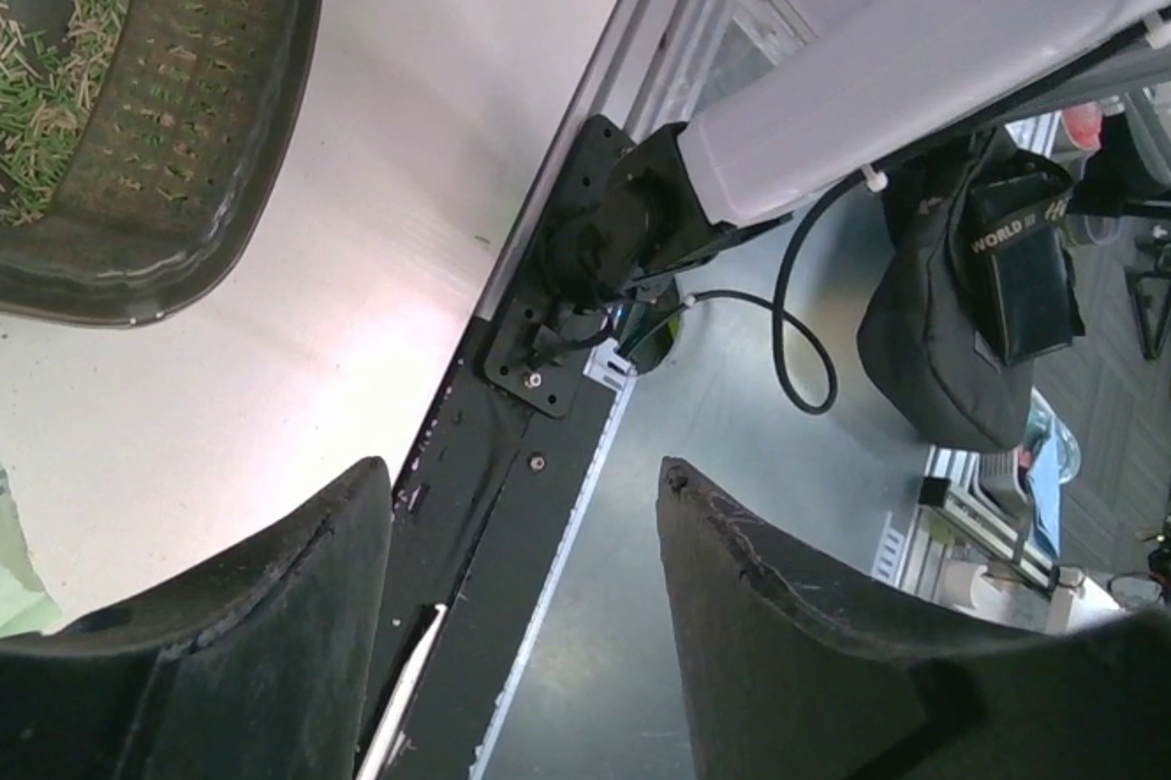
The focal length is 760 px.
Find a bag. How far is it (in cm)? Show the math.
Location: (939, 370)
Edge pixels: (872, 295), (1016, 290)
Span in the image = sqrt((1016 - 872)^2 + (295 - 290)^2) = 144 px
Physical span: about 12.7 cm
Distance = focal length * physical span / span in the image = 760 * 12.7 / 144 = 67.0 cm
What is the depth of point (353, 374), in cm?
42.5
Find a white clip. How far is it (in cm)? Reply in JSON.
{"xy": [1161, 27], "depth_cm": 22.8}
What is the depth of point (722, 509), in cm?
11.1
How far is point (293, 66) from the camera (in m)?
0.340
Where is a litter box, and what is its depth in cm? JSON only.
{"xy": [134, 245], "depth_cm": 29.3}
